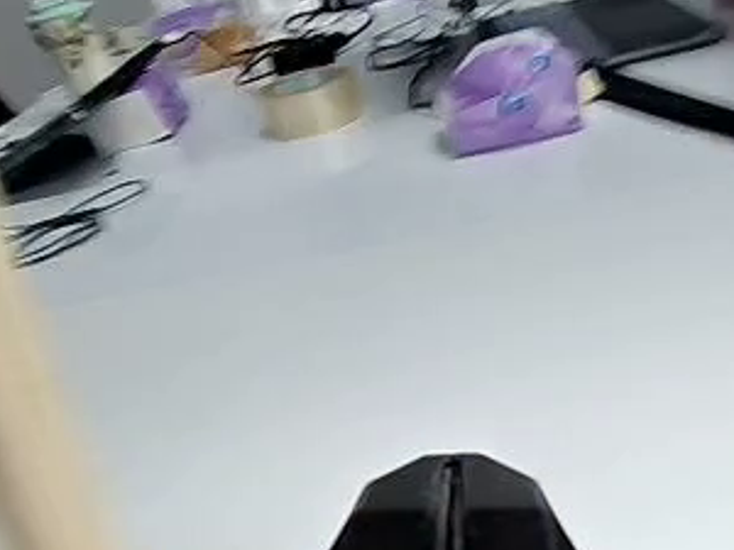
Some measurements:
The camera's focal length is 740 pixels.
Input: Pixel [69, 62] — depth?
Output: 1205 millimeters
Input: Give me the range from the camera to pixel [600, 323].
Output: 420 millimeters
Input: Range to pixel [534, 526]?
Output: 71 millimeters
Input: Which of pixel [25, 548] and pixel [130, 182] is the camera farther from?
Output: pixel [130, 182]
